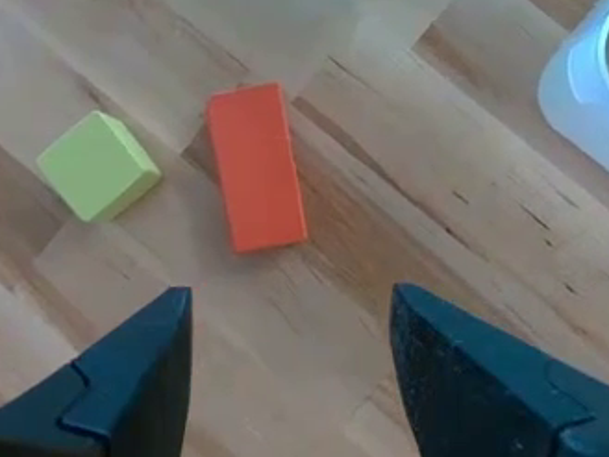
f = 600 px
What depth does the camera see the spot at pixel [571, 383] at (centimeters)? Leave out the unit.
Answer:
7.3
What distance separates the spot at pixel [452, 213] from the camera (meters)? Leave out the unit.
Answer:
0.243
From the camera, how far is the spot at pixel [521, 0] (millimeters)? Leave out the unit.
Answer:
243
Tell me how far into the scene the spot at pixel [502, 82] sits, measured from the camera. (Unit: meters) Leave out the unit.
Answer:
0.243
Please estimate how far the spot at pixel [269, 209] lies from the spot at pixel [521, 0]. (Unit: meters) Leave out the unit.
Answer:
0.130
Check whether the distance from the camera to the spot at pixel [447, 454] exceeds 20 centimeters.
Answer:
No
